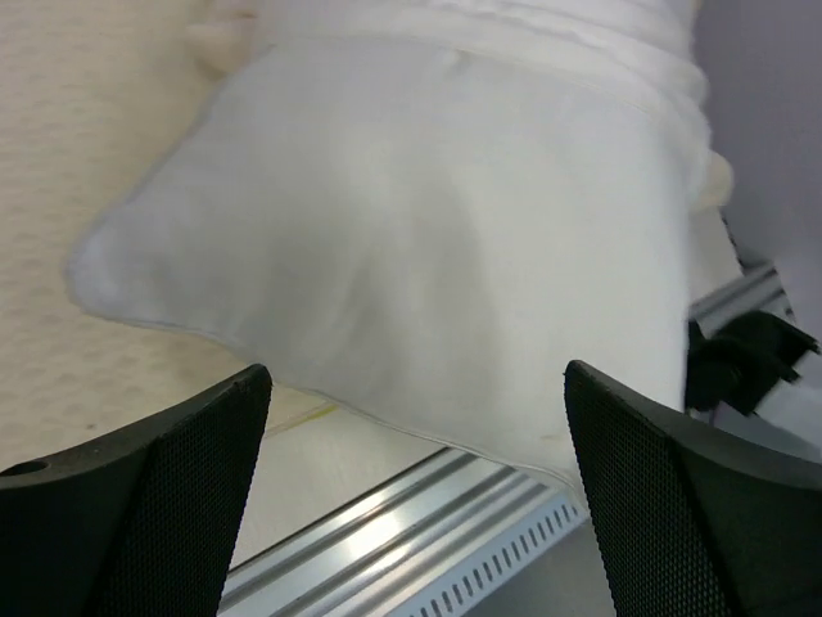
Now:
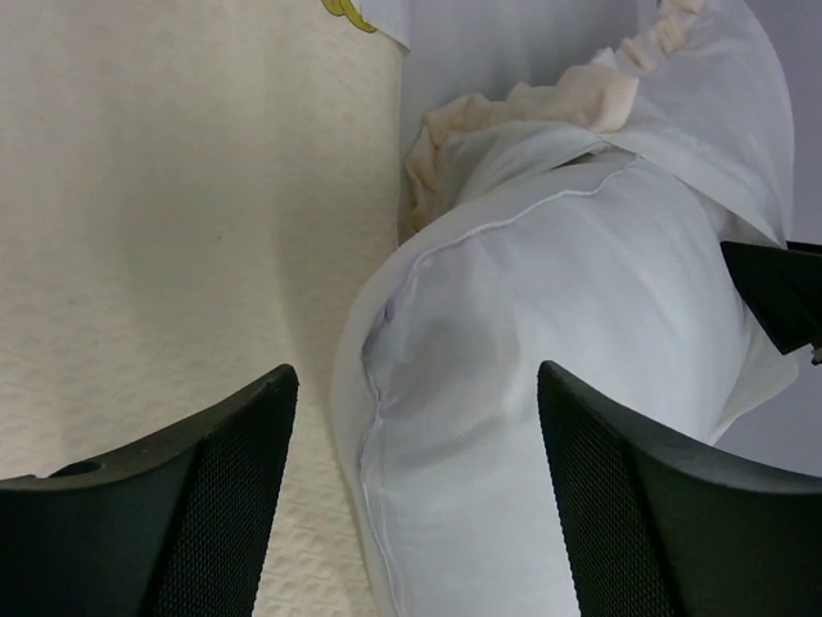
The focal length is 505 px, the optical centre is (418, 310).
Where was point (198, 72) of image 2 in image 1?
out of view
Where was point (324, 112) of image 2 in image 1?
out of view
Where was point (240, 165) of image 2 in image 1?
out of view
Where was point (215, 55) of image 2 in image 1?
out of view
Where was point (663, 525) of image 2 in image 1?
on the gripper
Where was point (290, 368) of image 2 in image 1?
on the gripper
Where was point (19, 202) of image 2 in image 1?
out of view
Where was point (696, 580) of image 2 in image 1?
on the gripper
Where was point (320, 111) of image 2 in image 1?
out of view
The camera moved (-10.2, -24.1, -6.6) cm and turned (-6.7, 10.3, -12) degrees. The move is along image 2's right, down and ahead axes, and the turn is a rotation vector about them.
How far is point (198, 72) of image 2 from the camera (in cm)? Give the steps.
In image 1: out of view, so can't triangulate
Estimated depth ≈ 27.2 cm
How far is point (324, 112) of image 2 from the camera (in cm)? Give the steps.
In image 1: out of view, so can't triangulate
Estimated depth ≈ 31.9 cm
